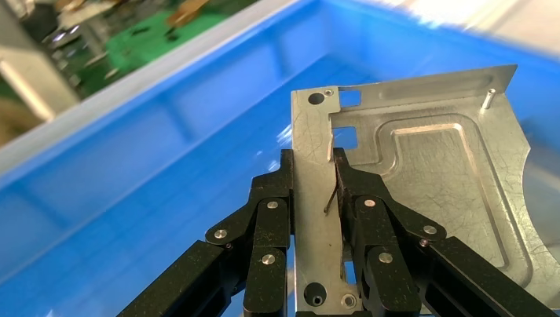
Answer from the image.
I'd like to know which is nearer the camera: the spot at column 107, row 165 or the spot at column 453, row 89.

The spot at column 453, row 89.

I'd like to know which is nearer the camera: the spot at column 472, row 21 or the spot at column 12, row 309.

The spot at column 12, row 309.

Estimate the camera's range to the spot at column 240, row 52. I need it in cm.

35.4 centimeters.

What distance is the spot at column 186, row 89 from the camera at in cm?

33.3 centimeters.

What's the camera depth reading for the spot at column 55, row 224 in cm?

31.0 centimeters.

